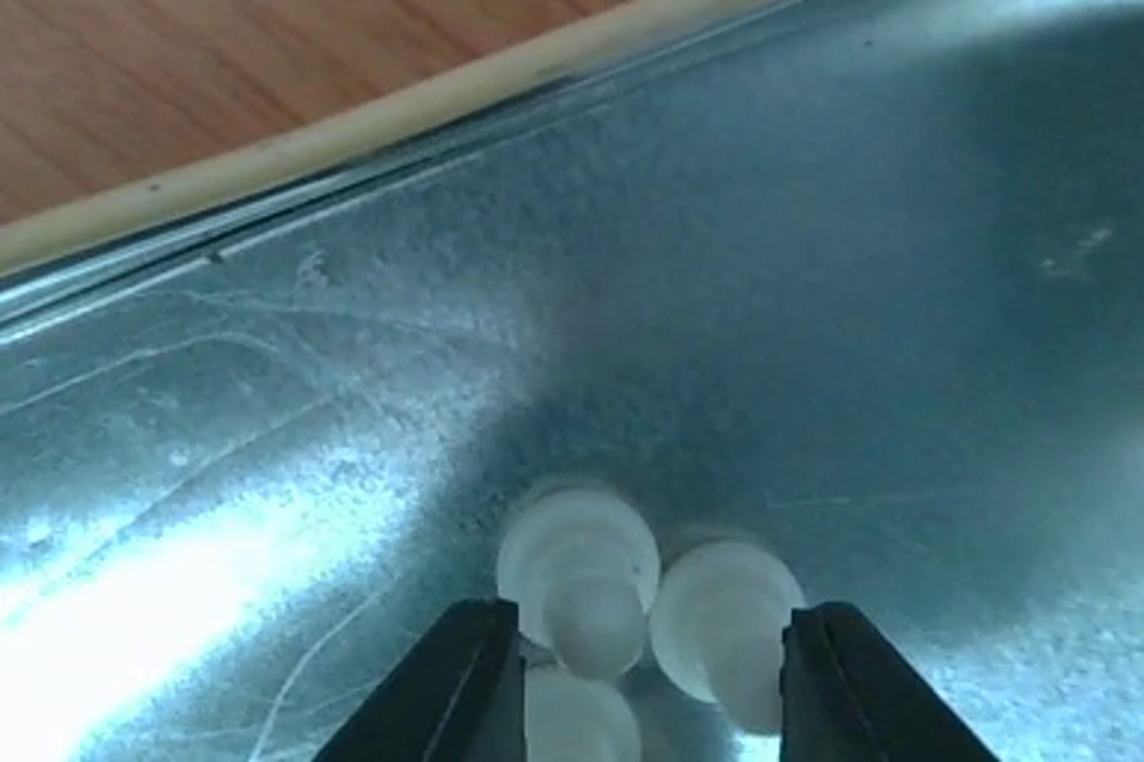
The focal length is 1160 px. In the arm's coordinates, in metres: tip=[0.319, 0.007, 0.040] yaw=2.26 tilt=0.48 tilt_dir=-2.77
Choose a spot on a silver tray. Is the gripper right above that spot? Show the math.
Silver tray: at (896, 250)
Going straight down, the gripper lands at: (620, 605)
Error right in the image ≈ 0.029 m
Error up in the image ≈ 0.037 m
Image right, in the arm's axes = (cos(yaw), sin(yaw)) = (cos(2.26), sin(2.26)) = (-0.636, 0.772)
Image up, in the arm's axes = (-sin(yaw), cos(yaw)) = (-0.772, -0.636)
Move = error right · image right + error up · image up = 0.029 · (-0.636, 0.772) + 0.037 · (-0.772, -0.636) = (-0.047, -0.001) m
Target = tip + move = (0.319, 0.007) + (-0.047, -0.001) = (0.272, 0.006) m
Length of the move = √((-0.047)² + (-0.001)²) = 0.047 m
Lined up (within 0.02 m)? 0.047 ≥ 0.02, so no
